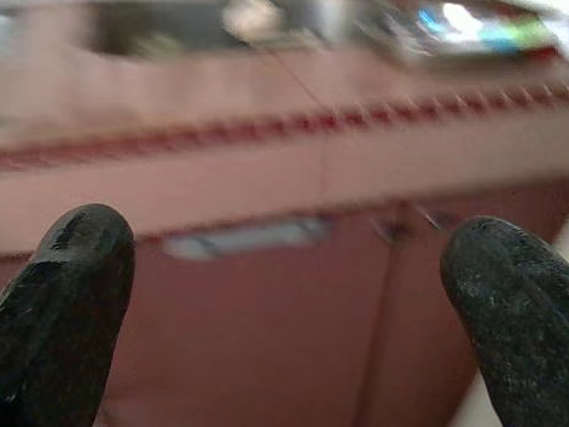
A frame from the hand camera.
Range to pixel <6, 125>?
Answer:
about 0.312 m
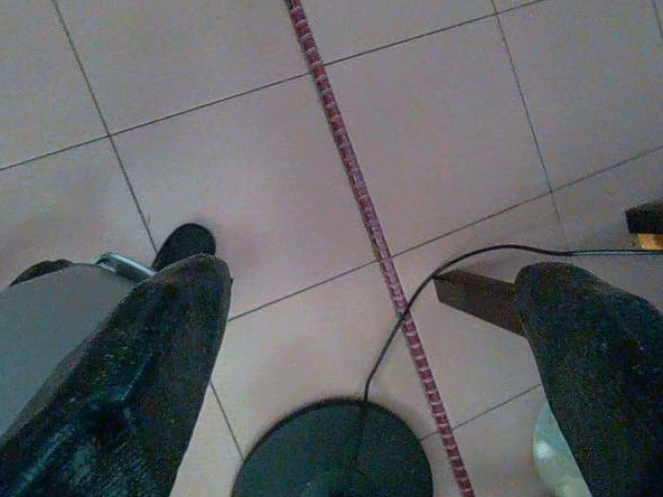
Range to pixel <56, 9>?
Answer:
about 0.596 m
